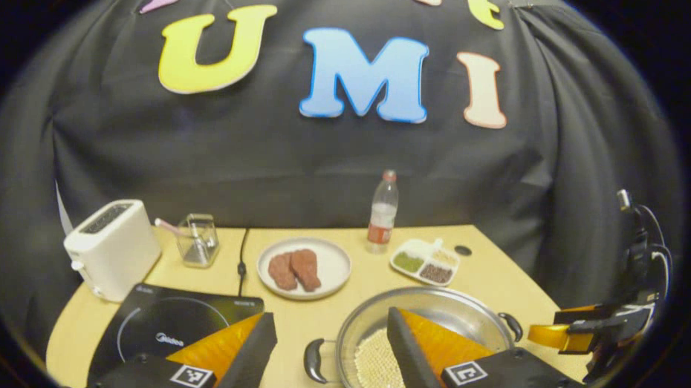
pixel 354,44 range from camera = 53.8 cm
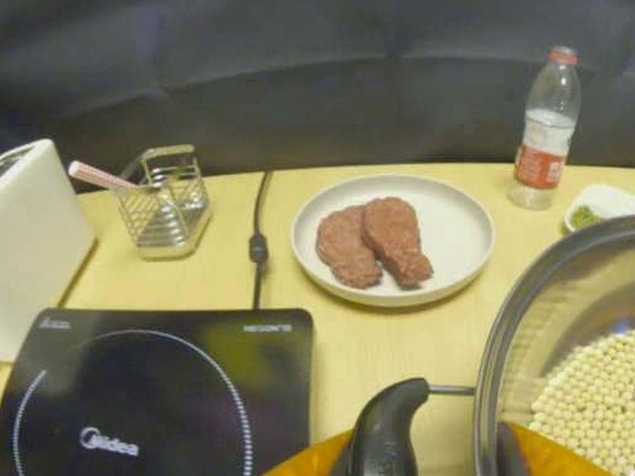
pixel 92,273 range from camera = 46.0 cm
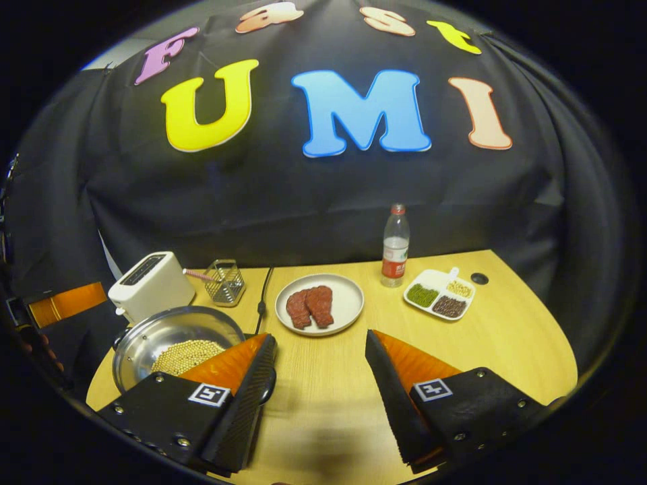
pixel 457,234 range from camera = 59.9 cm
